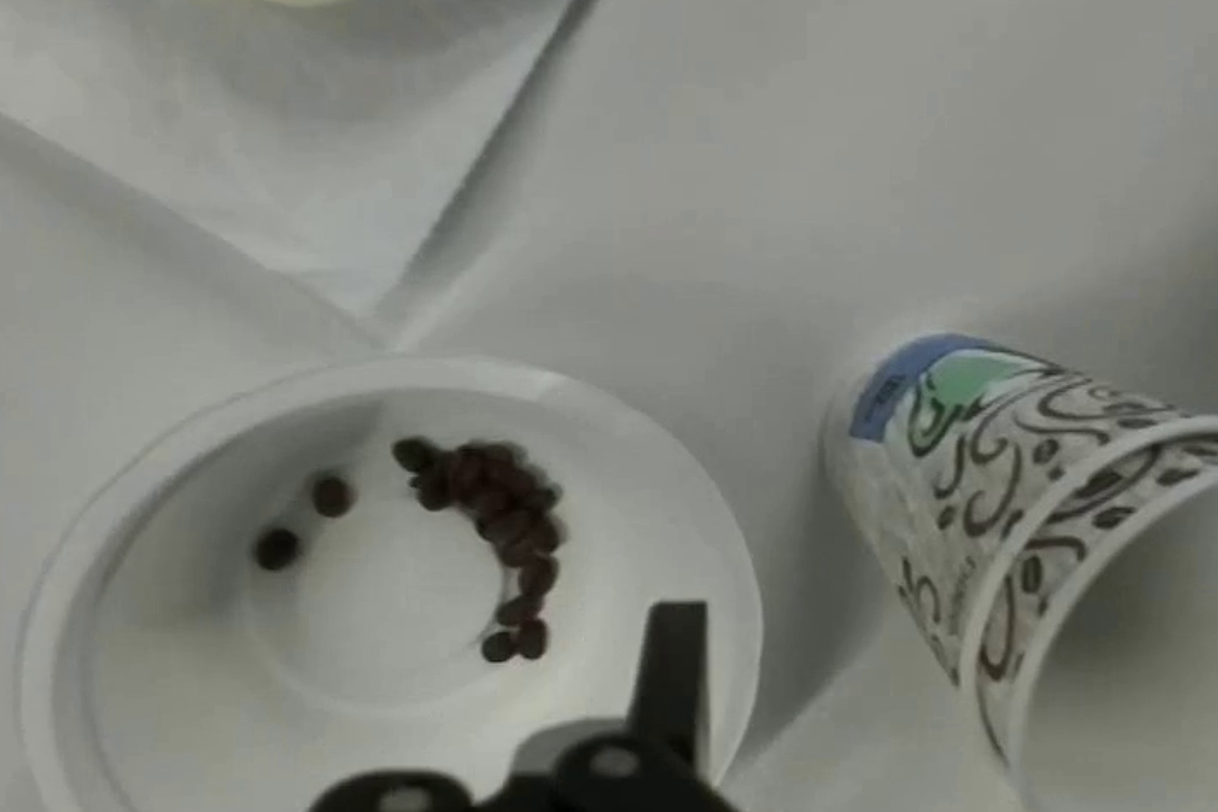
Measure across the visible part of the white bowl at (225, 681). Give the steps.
Actual size ≈ 14.9 cm
Opposite edges: (24, 741), (723, 501)
Size in the image = √((723 - 24)² + (741 - 501)²) = 739 px
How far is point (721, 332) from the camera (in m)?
0.320
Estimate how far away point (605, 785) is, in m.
0.116
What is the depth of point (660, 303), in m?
0.312
